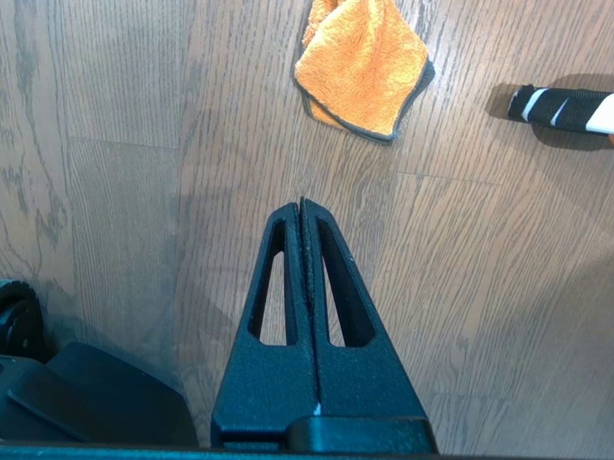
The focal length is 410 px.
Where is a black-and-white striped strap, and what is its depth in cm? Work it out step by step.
Location: (553, 107)
Edge pixels: (510, 101), (593, 112)
Apparent span = √((593 − 510)² + (112 − 101)²) = 84 px
Physical span ≈ 7.5 cm
Distance from the camera = focal length × physical span / apparent span = 410 × 7.5 / 84 = 36.6 cm
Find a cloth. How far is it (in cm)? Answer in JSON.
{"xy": [362, 62], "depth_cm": 39.1}
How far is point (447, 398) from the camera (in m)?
0.580
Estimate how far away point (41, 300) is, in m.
0.542
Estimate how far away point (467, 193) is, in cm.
47.3
